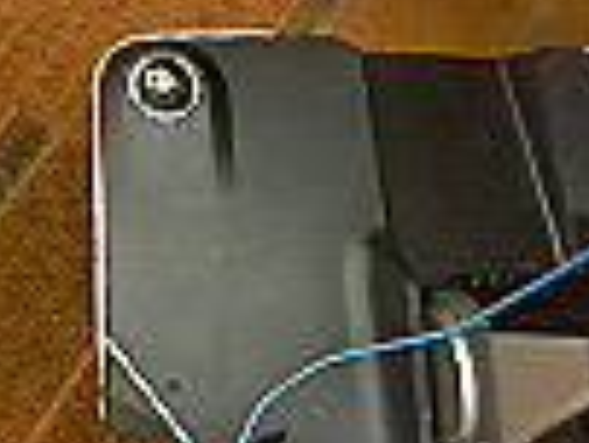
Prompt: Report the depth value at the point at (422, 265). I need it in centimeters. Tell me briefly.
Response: The point at (422, 265) appears at a camera distance of 46.6 cm.

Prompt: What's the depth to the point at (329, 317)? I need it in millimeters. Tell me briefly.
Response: The distance from the camera to the point at (329, 317) is 414 mm.

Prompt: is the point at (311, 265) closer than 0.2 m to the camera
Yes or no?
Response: No

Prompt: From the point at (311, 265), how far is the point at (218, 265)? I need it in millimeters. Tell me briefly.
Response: Straight-line distance, the point at (311, 265) to the point at (218, 265): 72 mm.

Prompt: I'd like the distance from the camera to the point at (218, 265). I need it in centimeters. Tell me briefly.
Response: The camera sees the point at (218, 265) at a depth of 41.9 cm.

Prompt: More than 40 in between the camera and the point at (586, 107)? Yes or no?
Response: No

